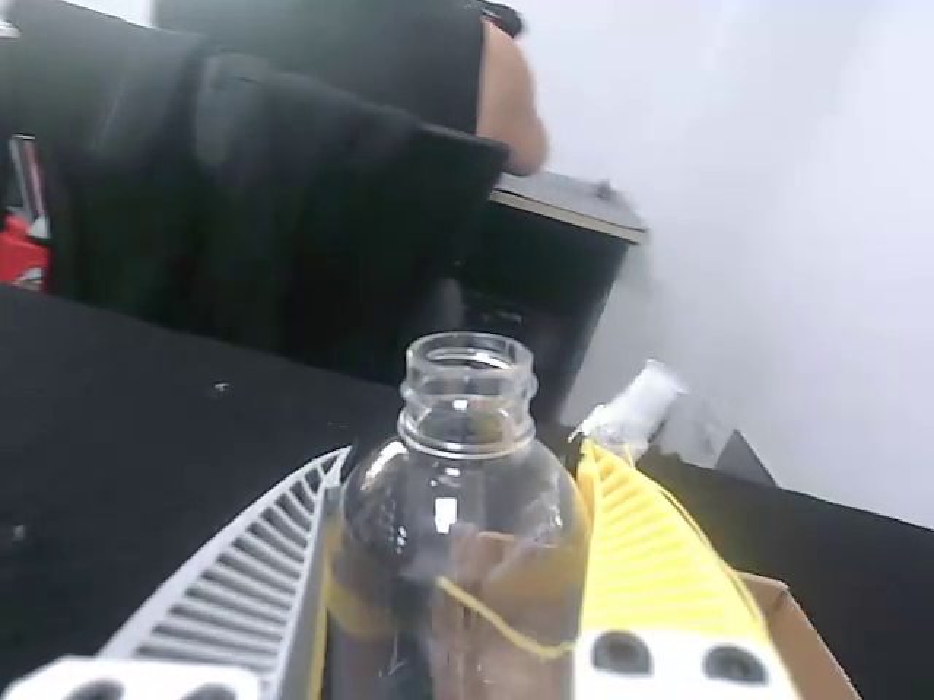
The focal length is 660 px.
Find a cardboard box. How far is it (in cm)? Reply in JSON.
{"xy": [806, 642], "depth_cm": 25.3}
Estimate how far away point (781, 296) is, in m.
1.29
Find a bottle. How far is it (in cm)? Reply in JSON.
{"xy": [458, 535], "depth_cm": 10.0}
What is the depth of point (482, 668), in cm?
9.8
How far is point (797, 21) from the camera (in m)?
1.17
